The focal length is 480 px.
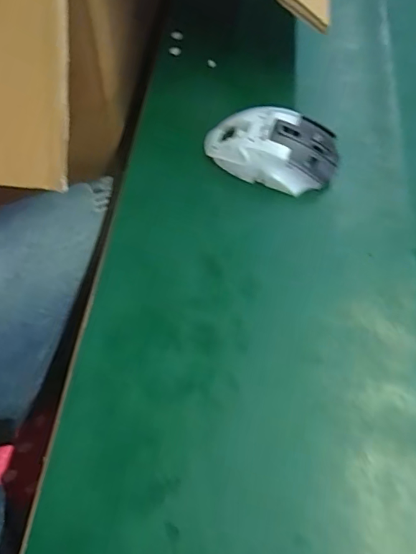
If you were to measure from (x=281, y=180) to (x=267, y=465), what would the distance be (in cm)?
21.9

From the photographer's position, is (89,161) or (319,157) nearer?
(319,157)

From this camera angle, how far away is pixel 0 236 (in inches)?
18.29

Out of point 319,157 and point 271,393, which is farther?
point 319,157

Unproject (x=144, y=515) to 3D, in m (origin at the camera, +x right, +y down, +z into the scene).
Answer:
(-0.038, 0.142, 0.309)

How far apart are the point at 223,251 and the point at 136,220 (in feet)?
0.271

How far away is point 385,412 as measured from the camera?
0.327 meters

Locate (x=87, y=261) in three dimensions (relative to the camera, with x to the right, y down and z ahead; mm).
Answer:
(-114, -18, 464)

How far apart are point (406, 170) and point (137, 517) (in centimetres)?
34.3

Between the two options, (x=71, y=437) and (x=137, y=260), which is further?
(x=137, y=260)

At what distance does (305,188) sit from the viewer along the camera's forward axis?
1.329ft

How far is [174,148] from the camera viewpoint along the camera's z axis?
1.467 feet

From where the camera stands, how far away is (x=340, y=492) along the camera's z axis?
31.0 centimetres

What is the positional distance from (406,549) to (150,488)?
0.156 metres

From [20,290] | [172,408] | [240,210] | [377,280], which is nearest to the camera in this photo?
[172,408]

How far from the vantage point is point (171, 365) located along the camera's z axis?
34.5 centimetres

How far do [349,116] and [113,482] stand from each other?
0.365m

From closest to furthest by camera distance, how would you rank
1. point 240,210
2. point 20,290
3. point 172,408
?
point 172,408
point 240,210
point 20,290

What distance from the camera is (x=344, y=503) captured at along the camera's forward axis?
30.7cm

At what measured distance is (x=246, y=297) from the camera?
36.9 cm

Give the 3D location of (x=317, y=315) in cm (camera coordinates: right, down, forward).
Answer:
(8.3, 2.6, 35.9)

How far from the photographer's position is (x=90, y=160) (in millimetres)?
633

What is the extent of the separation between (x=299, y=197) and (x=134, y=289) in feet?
0.526
